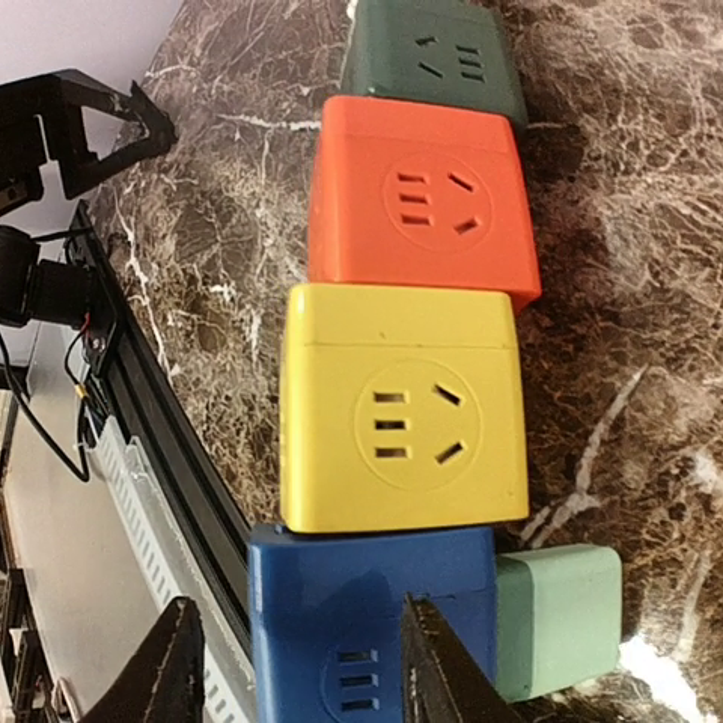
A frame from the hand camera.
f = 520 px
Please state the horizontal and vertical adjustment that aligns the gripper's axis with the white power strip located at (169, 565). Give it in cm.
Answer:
Move the gripper 10.0 centimeters left and 17.7 centimeters down.
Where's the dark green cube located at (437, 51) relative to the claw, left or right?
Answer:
I'm going with right.
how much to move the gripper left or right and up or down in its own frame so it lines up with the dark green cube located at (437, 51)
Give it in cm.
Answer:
The alignment correction needed for the dark green cube located at (437, 51) in the end effector's frame is 3.9 centimeters right and 11.6 centimeters up.
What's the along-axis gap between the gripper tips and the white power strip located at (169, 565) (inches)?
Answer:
Around 6.7 inches to go.
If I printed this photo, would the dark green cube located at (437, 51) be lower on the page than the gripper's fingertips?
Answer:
No.
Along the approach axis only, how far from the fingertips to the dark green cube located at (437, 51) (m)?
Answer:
That'd be 0.112 meters.
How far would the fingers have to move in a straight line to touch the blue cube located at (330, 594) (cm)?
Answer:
Looks like 1.5 centimeters.
